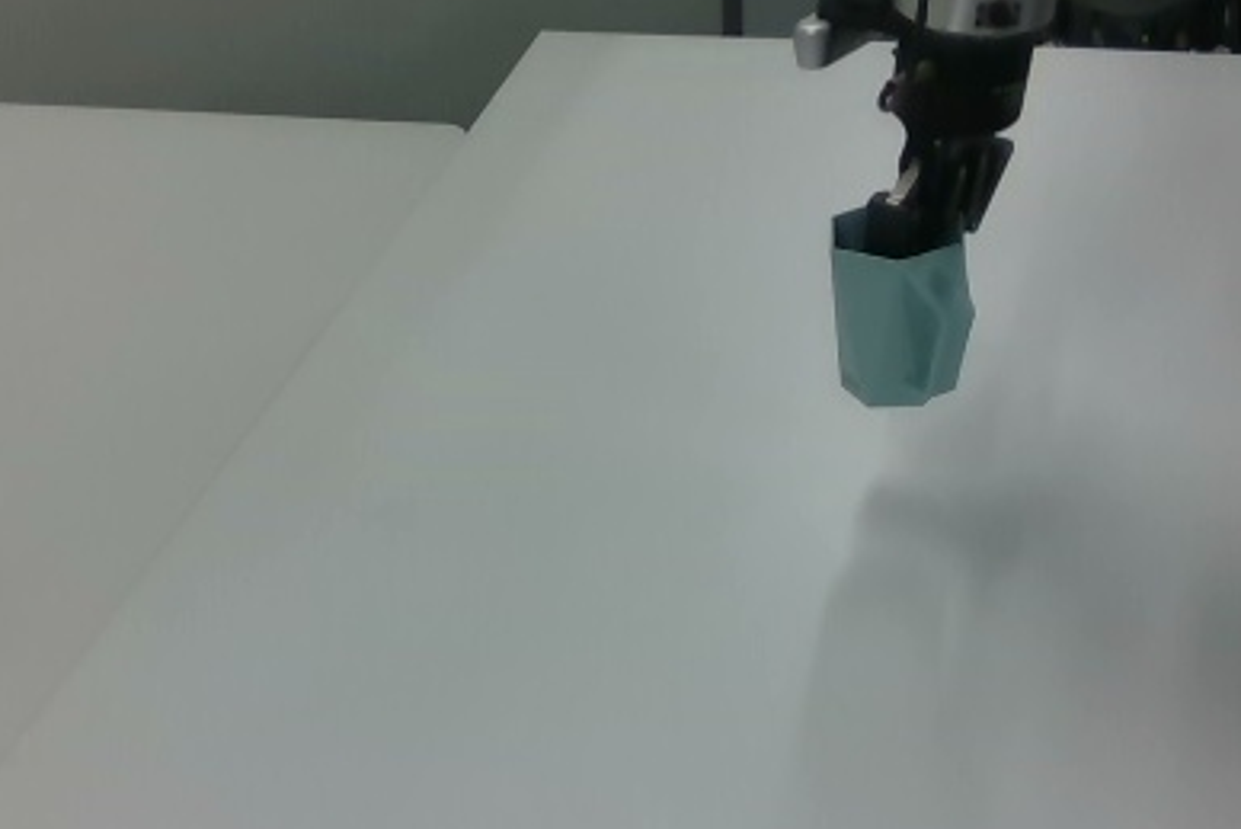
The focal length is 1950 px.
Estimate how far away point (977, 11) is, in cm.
105.1
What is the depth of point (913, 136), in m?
1.112
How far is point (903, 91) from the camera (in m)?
1.109
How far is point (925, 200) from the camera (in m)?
1.138
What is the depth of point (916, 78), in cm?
109.6
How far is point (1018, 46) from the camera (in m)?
1.090
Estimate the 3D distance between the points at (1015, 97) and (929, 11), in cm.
7.6
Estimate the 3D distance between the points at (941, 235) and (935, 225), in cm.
0.9
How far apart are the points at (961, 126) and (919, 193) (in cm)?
5.2
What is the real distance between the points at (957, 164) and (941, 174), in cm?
1.1
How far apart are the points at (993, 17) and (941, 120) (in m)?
0.066
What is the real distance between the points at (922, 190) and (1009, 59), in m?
0.091
